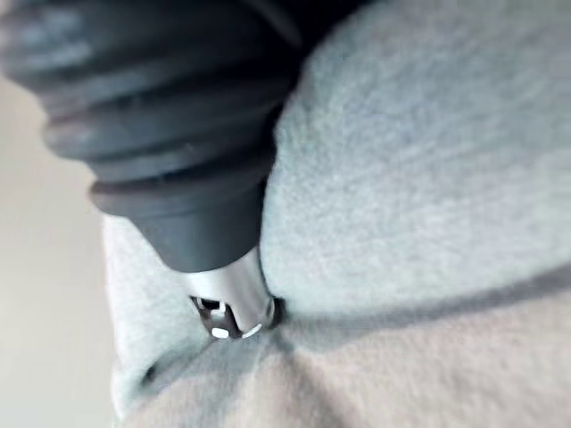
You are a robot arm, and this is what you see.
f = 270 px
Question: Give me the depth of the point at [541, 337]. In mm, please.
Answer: 59 mm

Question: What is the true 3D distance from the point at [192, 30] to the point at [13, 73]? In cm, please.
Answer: 6.9 cm

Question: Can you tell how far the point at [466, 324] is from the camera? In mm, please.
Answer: 63 mm

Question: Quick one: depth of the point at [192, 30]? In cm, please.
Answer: 6.2 cm

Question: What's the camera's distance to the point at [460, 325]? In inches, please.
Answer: 2.5 in

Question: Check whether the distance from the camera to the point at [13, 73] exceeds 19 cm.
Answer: no

